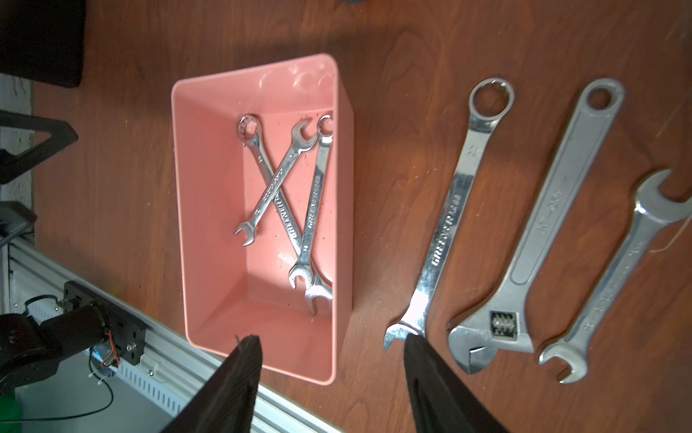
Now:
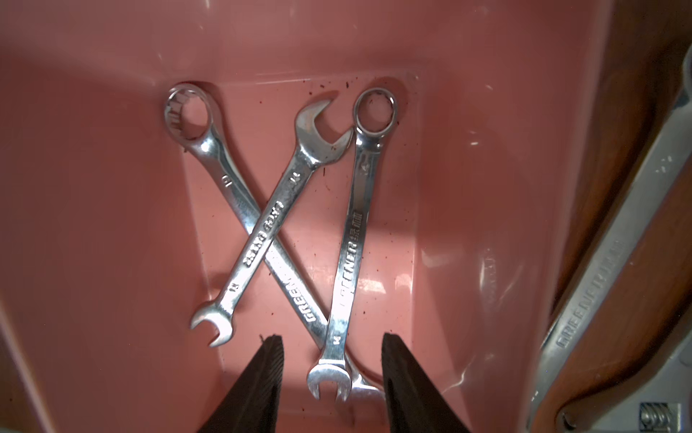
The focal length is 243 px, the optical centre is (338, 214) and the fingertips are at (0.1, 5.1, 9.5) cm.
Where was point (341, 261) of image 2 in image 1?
[309, 203]
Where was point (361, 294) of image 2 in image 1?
[320, 226]
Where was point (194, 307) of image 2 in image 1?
[237, 224]
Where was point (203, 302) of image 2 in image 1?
[241, 221]
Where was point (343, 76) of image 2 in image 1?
[315, 110]
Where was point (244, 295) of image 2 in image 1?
[262, 220]
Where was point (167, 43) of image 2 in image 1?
[242, 98]
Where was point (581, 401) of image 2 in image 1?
[460, 314]
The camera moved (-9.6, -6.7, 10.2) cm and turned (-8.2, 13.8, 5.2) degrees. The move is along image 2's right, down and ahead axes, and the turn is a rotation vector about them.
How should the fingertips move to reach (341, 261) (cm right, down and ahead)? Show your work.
Match in image 1: (309, 203)
Lens distortion: small
Corrected for the turn = (309, 203) rotated by (8.2, -13.8, -5.2) degrees = (243, 171)
Disparity in x = 243 - 341 = -98 px
Pixels from centre = 243 - 338 = -95 px
Depth = (focal length * move right - pixels from centre * move ahead) / disparity = (243 * (-9.6) - (-95) * 10.2) / (-98) = (-2332.8 - (-969)) / (-98) = -1363.8 / (-98) = 13.9 cm
Right of the camera ~ 0.2 cm
Down from the camera ~ 2.5 cm
Offset = (right, down, depth) - fingertips = (0.2, 2.5, 13.9) - (0.1, 5.1, 9.5) = (0.1, -2.6, 4.4) cm
Between the fingers? no
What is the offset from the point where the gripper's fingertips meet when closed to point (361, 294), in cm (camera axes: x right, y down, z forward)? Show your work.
Match in image 1: (320, 226)
Lens distortion: small
Corrected for the turn = (320, 226) rotated by (8.2, -13.8, -5.2) degrees = (258, 195)
Disparity in x = 258 - 361 = -103 px
Pixels from centre = 258 - 338 = -80 px
Depth = (focal length * move right - pixels from centre * move ahead) / disparity = (243 * (-9.6) - (-80) * 10.2) / (-103) = (-2332.8 - (-816)) / (-103) = -1516.8 / (-103) = 14.7 cm
Right of the camera ~ 1.4 cm
Down from the camera ~ 4.5 cm
Offset = (right, down, depth) - fingertips = (1.4, 4.5, 14.7) - (0.1, 5.1, 9.5) = (1.3, -0.6, 5.2) cm
Between the fingers? no
